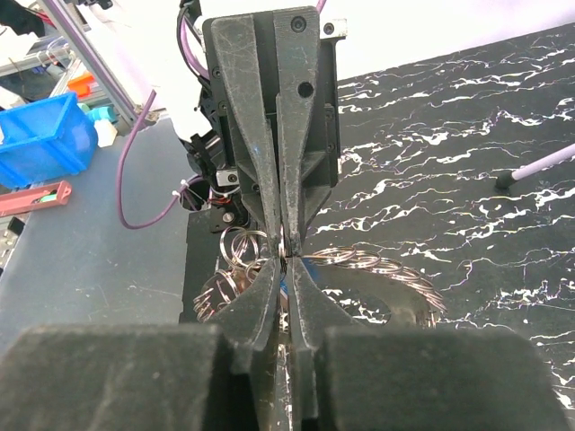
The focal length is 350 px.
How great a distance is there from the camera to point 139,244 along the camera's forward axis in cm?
61.7

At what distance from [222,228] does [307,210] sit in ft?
1.403

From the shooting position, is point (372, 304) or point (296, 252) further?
point (372, 304)

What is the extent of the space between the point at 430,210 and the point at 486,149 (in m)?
0.152

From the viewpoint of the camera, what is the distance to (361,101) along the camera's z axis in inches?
27.59

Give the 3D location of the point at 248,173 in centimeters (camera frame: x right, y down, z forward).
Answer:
(-2.1, -2.4, 18.3)

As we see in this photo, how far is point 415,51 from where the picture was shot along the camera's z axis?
752 millimetres

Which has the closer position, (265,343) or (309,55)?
(265,343)

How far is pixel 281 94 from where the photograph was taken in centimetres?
16.9

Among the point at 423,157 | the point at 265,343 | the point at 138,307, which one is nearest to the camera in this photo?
the point at 265,343

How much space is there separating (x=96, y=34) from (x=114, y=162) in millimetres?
259

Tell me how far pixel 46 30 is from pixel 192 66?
50.05 inches

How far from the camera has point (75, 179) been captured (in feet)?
2.545

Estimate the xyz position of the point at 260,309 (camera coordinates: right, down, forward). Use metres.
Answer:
(-0.007, 0.023, 0.090)

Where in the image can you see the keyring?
(378, 268)

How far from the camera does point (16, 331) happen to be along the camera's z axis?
57.0cm

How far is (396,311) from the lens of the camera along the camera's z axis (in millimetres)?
441

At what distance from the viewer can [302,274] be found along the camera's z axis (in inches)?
4.81
